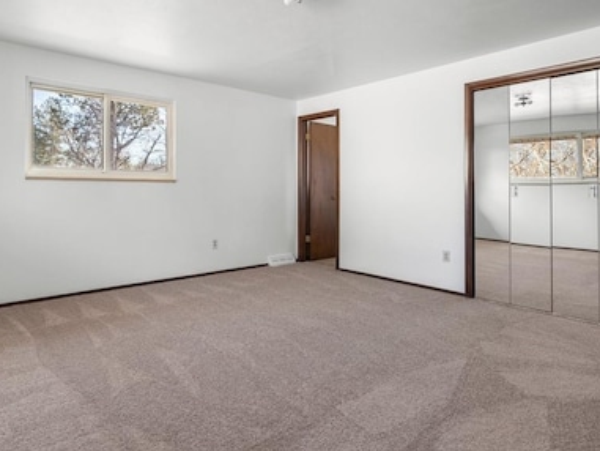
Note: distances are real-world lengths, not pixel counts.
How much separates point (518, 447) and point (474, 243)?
2.57 metres

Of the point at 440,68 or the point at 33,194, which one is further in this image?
the point at 440,68

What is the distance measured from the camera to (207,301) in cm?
366

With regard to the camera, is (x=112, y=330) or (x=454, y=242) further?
(x=454, y=242)

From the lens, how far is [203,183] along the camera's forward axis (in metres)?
4.67

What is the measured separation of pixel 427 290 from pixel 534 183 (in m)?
1.44

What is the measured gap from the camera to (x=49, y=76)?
10.9 ft

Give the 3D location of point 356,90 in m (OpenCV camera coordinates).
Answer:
(0.69, -1.76, 5.02)

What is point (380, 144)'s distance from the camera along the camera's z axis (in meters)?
4.82

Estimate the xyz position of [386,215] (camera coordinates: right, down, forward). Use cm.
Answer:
(97, -16, 484)

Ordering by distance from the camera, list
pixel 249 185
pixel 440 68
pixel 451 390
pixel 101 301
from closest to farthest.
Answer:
pixel 451 390 < pixel 101 301 < pixel 440 68 < pixel 249 185

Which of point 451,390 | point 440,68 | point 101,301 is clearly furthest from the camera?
point 440,68

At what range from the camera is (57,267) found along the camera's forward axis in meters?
3.51

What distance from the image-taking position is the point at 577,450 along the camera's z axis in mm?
1851

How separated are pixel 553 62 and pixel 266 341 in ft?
11.1

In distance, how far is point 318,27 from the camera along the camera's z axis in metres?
3.09

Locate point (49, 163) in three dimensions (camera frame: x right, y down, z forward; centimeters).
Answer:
(-247, -61, 344)

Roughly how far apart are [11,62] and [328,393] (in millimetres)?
3745

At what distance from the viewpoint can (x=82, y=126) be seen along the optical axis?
144 inches

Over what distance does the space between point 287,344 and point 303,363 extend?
0.99 feet

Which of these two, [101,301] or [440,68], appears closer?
[101,301]

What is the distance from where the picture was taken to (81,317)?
3056mm

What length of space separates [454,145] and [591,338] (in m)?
1.95
